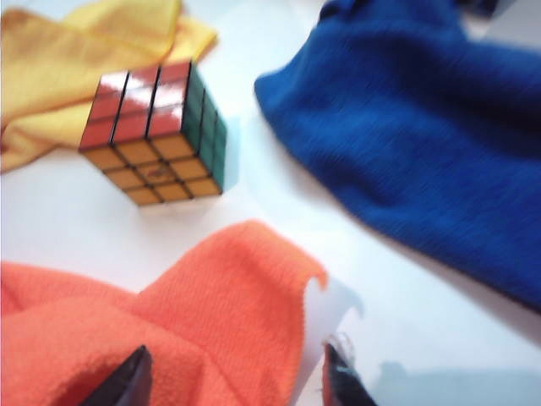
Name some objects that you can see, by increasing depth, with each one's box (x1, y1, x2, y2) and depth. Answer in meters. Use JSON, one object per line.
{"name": "orange cloth", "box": [2, 222, 326, 406], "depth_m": 0.163}
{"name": "rubik's cube", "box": [79, 62, 227, 205], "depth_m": 0.186}
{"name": "blue cloth", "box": [255, 0, 541, 311], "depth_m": 0.199}
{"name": "yellow cloth", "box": [2, 0, 216, 172], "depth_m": 0.295}

